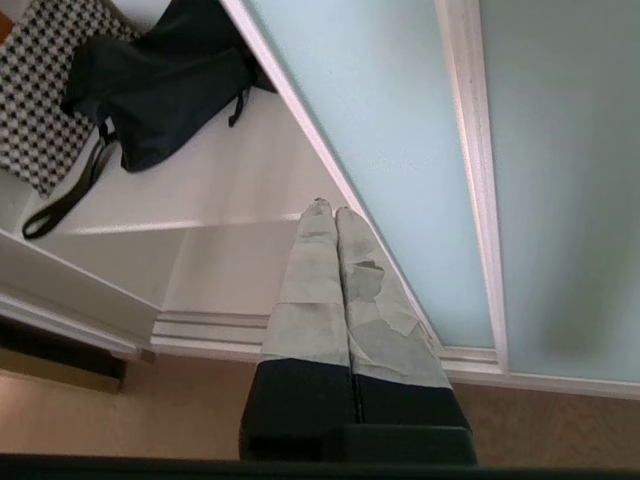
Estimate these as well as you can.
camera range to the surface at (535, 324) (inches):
22.0
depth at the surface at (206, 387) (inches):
42.8
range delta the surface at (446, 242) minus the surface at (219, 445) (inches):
-21.3
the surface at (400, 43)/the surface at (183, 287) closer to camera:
surface at (400, 43)
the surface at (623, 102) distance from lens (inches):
8.8
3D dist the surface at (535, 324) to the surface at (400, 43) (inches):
17.6
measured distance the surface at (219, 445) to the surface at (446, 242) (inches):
32.4
